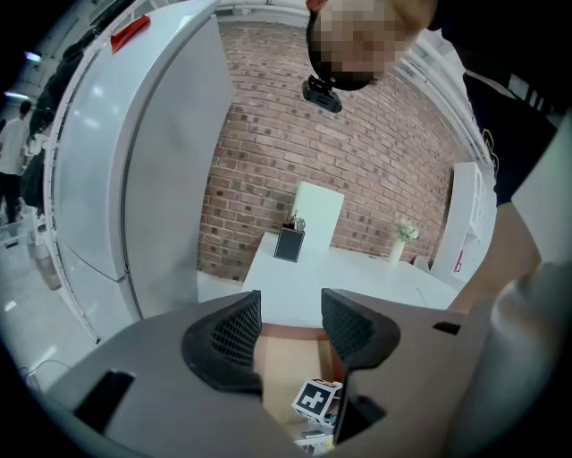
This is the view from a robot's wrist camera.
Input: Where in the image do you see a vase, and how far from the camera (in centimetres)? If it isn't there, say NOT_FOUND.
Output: (x=399, y=244), 72.6cm
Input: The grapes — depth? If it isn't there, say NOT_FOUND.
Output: NOT_FOUND
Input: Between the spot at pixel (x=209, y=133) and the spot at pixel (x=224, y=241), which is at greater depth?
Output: the spot at pixel (x=224, y=241)
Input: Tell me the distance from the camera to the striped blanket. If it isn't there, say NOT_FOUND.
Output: NOT_FOUND
